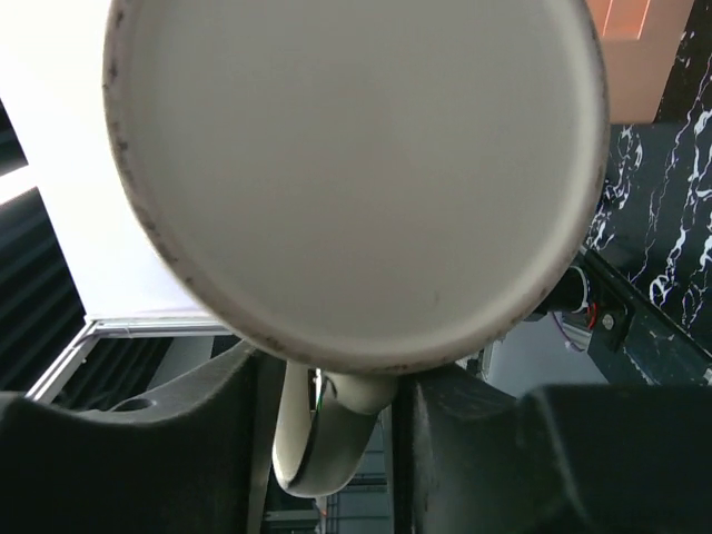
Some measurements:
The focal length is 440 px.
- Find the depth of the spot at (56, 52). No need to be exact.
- It's 72 cm away.
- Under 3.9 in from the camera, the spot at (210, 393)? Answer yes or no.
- yes
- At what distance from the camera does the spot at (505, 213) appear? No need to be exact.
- Depth: 8 cm.
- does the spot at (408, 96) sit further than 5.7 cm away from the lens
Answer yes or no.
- yes
